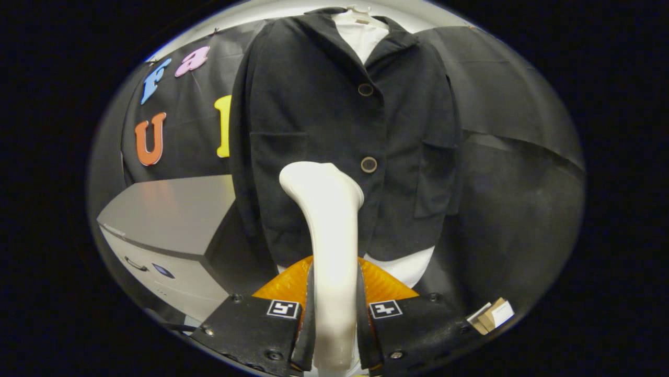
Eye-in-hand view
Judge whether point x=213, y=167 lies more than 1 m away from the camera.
no

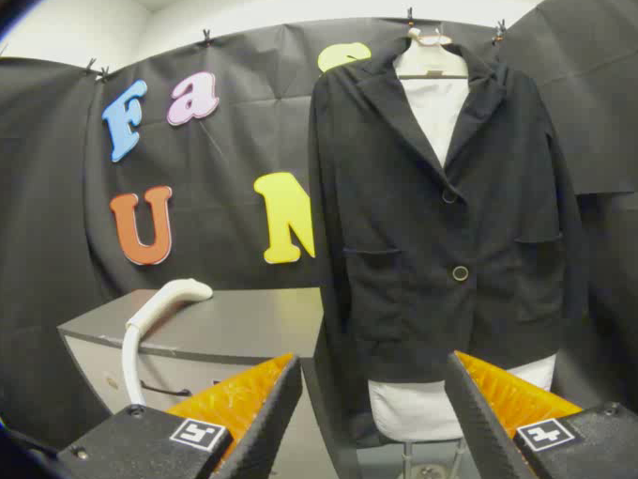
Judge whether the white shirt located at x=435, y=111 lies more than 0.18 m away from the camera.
yes

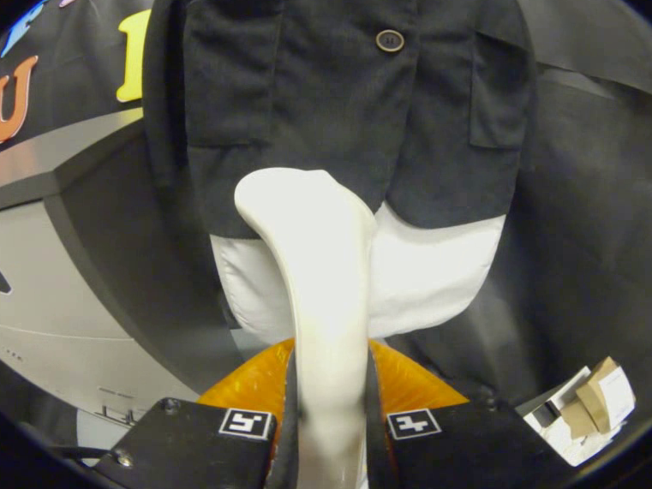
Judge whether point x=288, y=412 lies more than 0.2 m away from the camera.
no

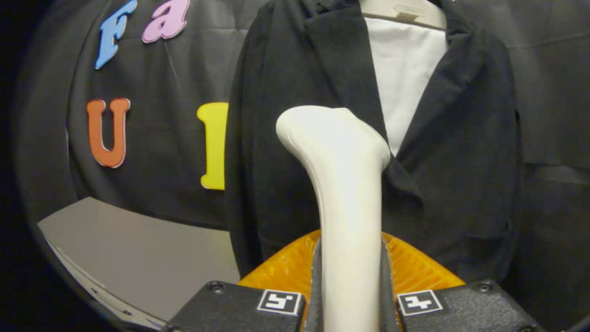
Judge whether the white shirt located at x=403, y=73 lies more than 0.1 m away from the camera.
yes

